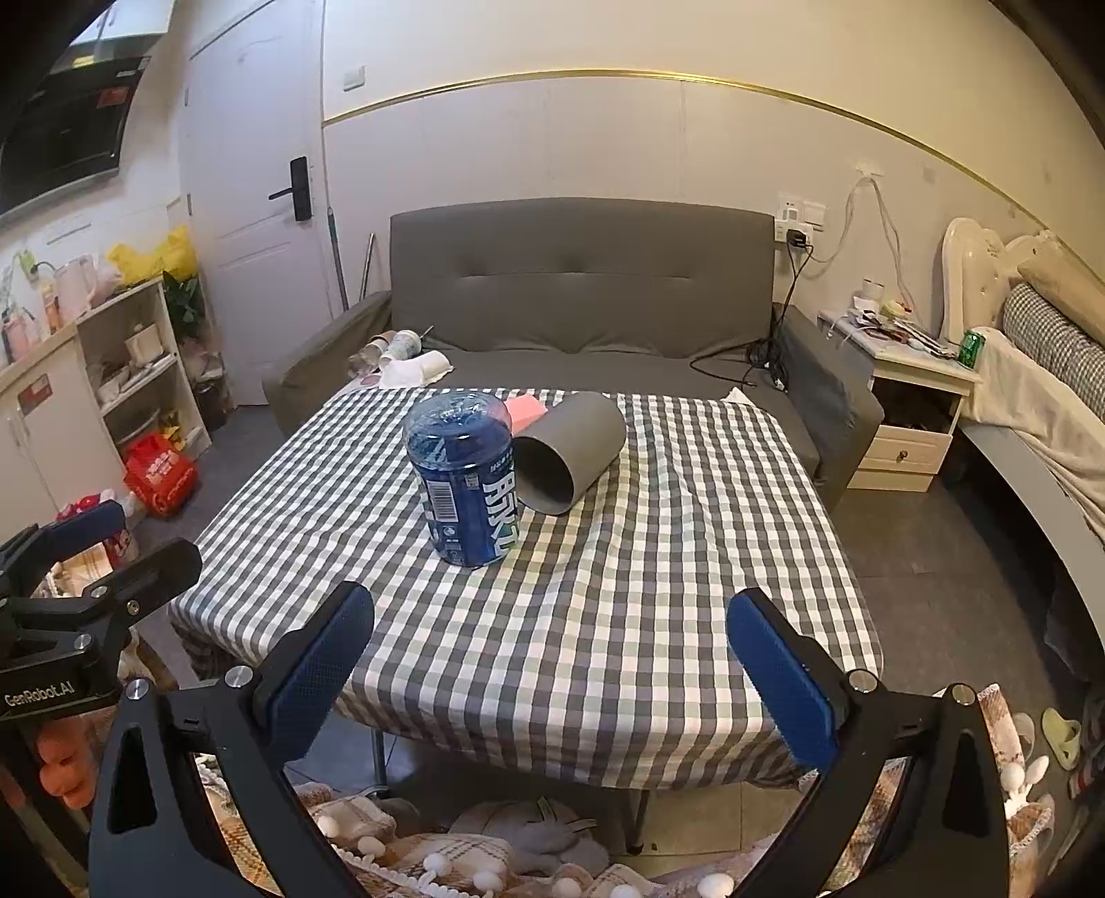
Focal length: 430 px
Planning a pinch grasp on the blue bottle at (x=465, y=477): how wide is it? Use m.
0.060 meters.
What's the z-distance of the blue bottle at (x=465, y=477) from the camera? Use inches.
9.9 inches.
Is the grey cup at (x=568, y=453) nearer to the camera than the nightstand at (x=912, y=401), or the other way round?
The grey cup.
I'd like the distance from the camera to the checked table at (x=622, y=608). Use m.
0.264 meters.
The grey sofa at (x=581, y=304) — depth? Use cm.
114.0 centimeters.
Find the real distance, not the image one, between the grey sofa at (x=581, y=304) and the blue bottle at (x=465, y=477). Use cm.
100.6 centimeters.
